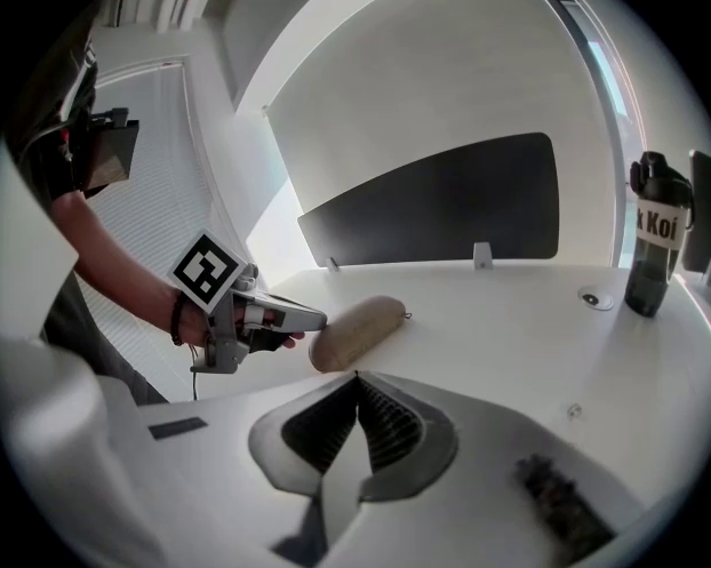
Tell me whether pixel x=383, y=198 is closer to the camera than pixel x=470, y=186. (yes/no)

No

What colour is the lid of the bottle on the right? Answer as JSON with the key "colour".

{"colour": "black"}

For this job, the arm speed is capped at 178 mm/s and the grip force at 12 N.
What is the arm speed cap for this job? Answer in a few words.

178 mm/s

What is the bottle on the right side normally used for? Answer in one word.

Drinking

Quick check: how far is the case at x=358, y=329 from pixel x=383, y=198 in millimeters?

329

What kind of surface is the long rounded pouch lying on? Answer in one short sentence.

It is lying on a smooth white tabletop.

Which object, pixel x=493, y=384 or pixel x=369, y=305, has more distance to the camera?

pixel x=369, y=305

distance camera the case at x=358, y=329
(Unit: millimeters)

237

